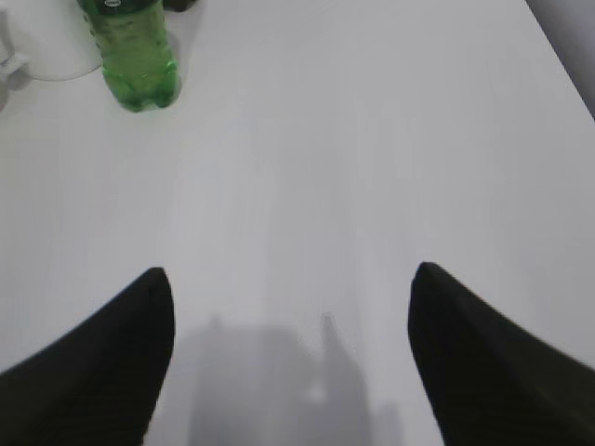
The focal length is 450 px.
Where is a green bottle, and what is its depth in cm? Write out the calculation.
Location: (126, 27)
Edge pixels: (102, 57), (168, 42)
Apparent size = sqrt((168 - 102)^2 + (57 - 42)^2) = 68 px
Actual size: about 4.3 cm
Distance from the camera = focal length * actual size / apparent size = 450 * 4.3 / 68 = 28.5 cm
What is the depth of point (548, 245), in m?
0.291
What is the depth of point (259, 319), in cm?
25.8
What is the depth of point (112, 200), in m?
0.298
